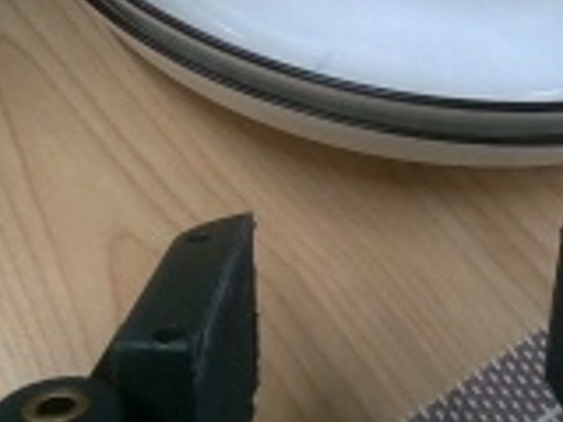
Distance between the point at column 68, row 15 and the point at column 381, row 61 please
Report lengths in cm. Between the point at column 68, row 15 and the point at column 381, row 61, the distance is 7.1 cm.
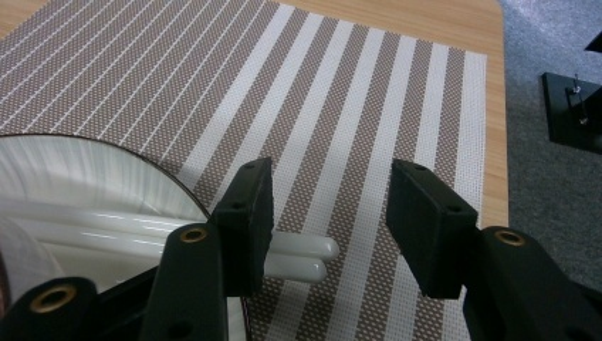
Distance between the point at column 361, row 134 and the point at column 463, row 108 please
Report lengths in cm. Between the point at column 361, row 134 and the point at column 463, row 108, the distance is 6.8 cm.
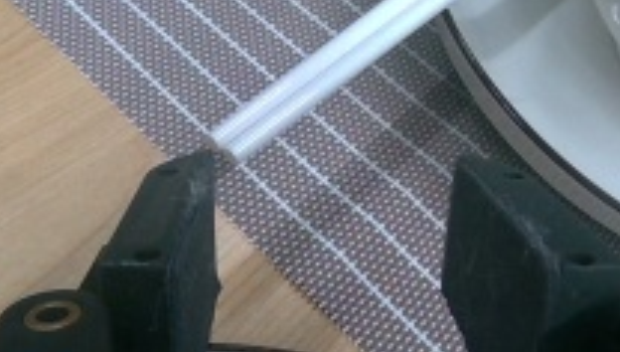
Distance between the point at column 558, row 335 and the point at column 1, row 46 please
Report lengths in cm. Between the point at column 558, row 335 and the point at column 1, row 46, the distance is 15.7 cm.
